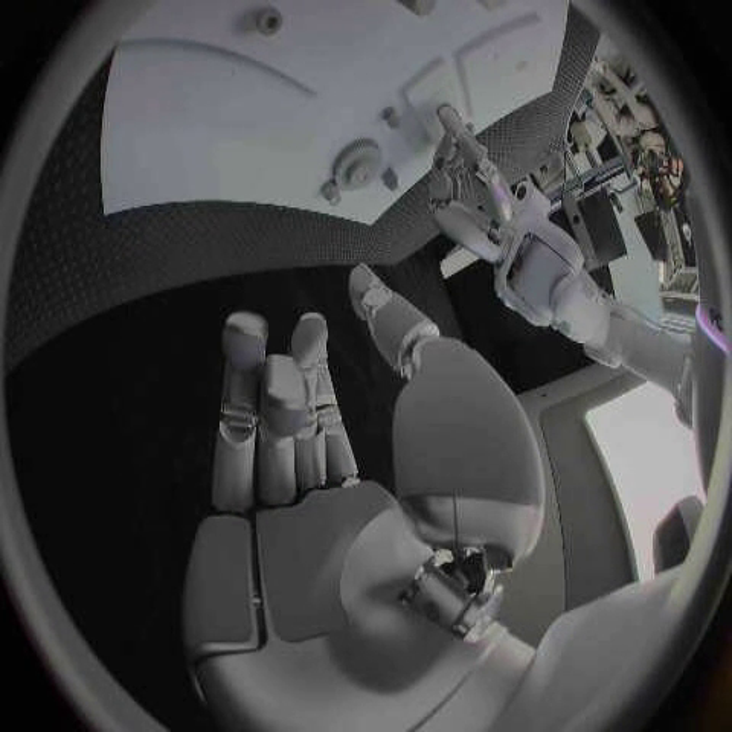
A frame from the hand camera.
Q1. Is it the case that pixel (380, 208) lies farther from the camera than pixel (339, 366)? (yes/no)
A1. No

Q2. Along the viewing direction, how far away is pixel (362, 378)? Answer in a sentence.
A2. The depth at pixel (362, 378) is 832 mm.

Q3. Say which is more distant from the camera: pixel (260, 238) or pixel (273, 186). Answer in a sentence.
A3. Seen from the camera, of pixel (260, 238) and pixel (273, 186) the further one is pixel (260, 238).

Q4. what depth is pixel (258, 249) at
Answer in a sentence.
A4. Pixel (258, 249) is at a depth of 250 mm.

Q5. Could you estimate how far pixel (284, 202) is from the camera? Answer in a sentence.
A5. The estimated depth of pixel (284, 202) from the camera is 200 mm.

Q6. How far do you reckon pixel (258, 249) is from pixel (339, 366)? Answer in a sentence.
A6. Pixel (258, 249) and pixel (339, 366) sit about 536 mm from each other.

